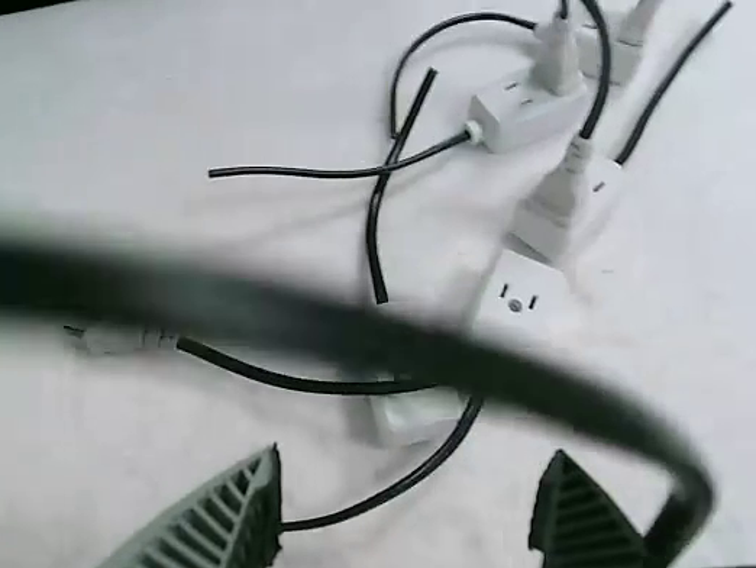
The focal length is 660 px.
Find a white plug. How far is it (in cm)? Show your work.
Location: (571, 202)
Edges: (532, 248), (604, 158)
Span in the image = √((604 − 532)² + (248 − 158)²) = 115 px
Actual span ≈ 4.6 cm
Depth = focal length × actual span / span in the image = 660 × 4.6 / 115 = 26.4 cm
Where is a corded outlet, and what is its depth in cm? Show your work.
Location: (513, 112)
Edges: (468, 128), (585, 85)
Span in the image = √((585 − 468)² + (128 − 85)²) = 125 px
Actual span ≈ 5.5 cm
Depth = focal length × actual span / span in the image = 660 × 5.5 / 125 = 29.0 cm
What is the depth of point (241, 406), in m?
0.237
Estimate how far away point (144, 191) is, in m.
0.269
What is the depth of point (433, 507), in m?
0.224
